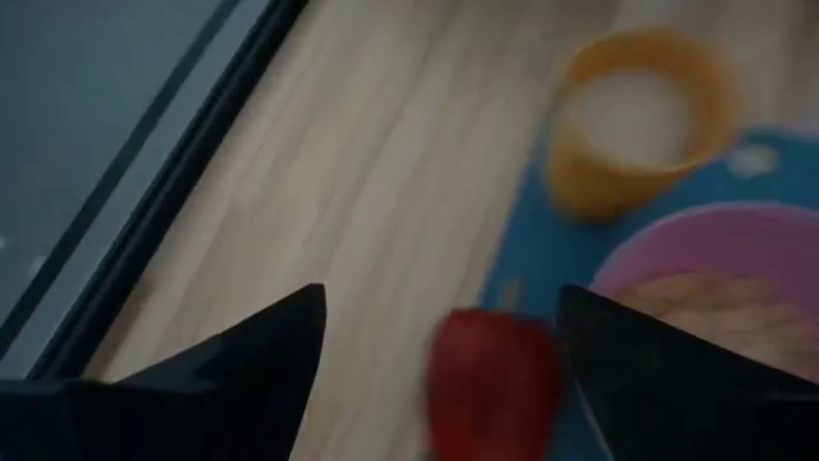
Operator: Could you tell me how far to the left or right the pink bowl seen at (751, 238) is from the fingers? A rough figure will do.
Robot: right 162 mm
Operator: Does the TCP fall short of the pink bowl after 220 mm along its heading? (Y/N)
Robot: N
